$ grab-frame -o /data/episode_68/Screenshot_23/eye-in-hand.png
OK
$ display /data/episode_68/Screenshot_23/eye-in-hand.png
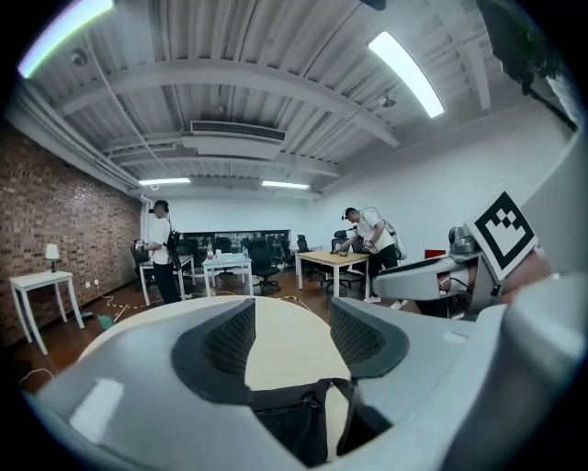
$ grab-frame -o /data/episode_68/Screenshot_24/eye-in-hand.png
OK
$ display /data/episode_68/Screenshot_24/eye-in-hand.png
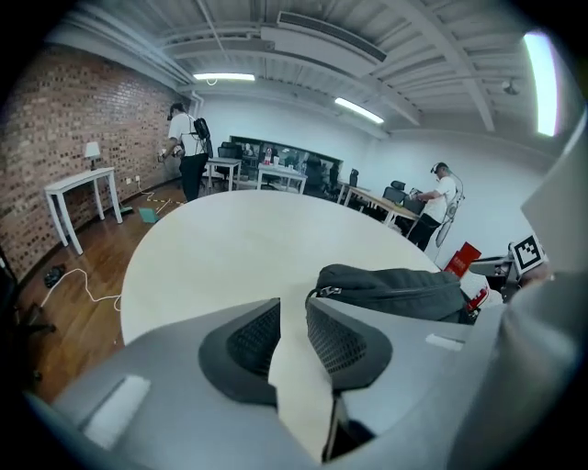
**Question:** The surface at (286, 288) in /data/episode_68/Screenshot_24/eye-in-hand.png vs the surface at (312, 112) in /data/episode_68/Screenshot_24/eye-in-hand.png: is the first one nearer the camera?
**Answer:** Yes

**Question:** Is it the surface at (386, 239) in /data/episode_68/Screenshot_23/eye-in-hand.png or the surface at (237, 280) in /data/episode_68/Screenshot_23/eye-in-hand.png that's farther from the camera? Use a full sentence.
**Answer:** Of the pair the surface at (386, 239) in /data/episode_68/Screenshot_23/eye-in-hand.png and the surface at (237, 280) in /data/episode_68/Screenshot_23/eye-in-hand.png, the one farther out is the surface at (237, 280) in /data/episode_68/Screenshot_23/eye-in-hand.png.

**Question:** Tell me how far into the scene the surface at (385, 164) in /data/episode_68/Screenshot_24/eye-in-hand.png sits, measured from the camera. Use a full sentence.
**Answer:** From where the picture was taken, the surface at (385, 164) in /data/episode_68/Screenshot_24/eye-in-hand.png is about 3.31 metres away.

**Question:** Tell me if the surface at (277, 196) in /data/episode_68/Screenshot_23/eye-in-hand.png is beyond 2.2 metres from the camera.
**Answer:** Yes

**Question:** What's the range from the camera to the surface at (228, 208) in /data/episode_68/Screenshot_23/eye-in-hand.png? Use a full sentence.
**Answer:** The range from the camera to the surface at (228, 208) in /data/episode_68/Screenshot_23/eye-in-hand.png is 4.07 metres.

